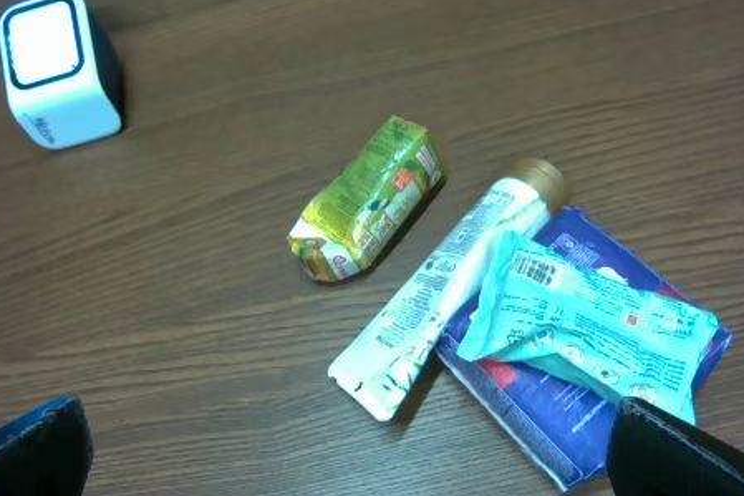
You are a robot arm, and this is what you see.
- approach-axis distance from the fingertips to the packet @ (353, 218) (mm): 288
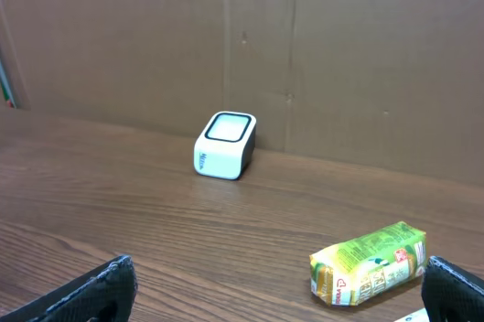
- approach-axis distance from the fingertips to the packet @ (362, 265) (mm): 155
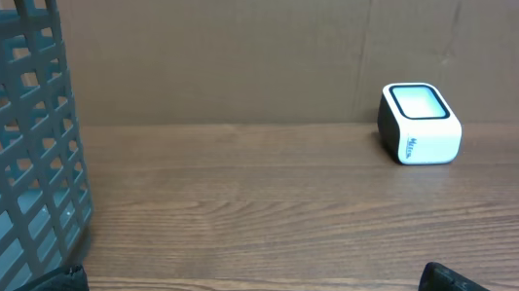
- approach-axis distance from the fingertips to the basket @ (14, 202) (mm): 96
